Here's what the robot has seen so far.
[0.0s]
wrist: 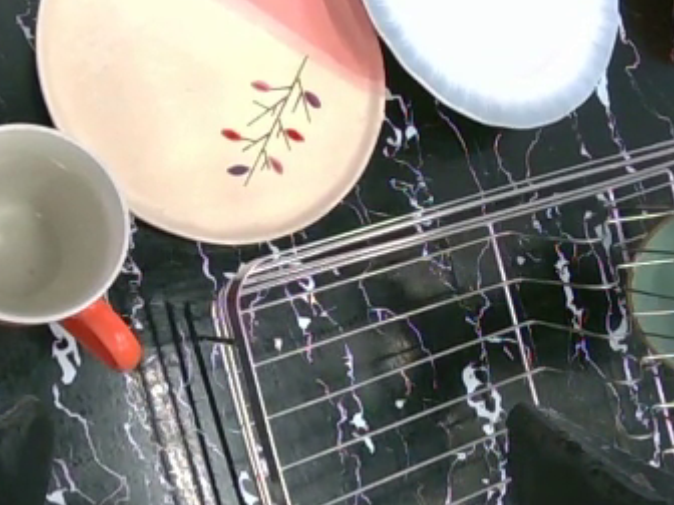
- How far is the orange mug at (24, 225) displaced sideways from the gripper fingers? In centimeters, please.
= left by 13.7
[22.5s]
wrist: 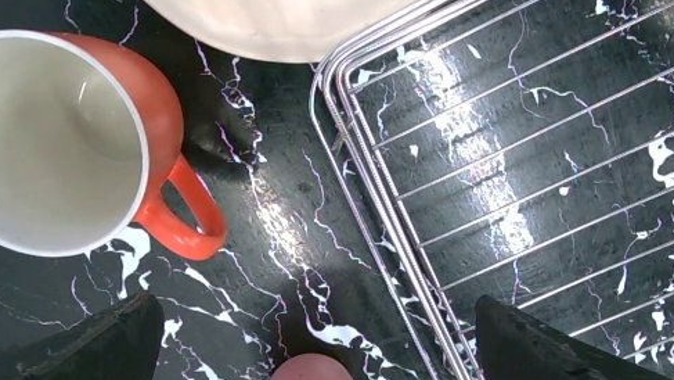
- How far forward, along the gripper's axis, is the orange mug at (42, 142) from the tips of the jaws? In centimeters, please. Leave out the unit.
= 11.4
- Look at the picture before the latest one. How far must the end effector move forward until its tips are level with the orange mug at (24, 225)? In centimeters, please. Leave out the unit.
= 21.3
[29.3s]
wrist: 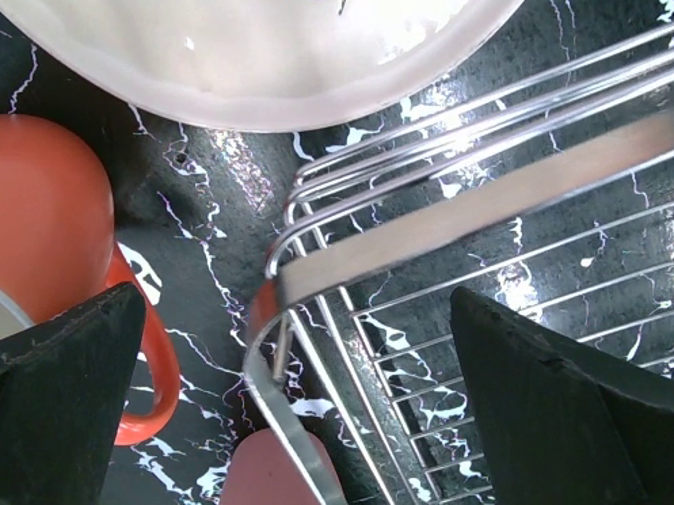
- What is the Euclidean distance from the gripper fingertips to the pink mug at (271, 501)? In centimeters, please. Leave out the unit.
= 14.4
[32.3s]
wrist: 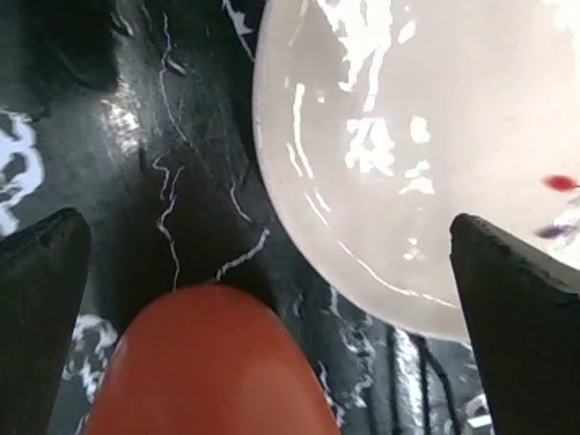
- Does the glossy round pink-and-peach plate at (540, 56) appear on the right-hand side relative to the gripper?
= yep
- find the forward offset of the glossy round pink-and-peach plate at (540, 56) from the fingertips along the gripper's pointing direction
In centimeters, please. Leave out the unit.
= 6.6
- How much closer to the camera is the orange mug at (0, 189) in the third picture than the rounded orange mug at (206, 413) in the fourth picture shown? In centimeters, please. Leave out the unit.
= 2.5
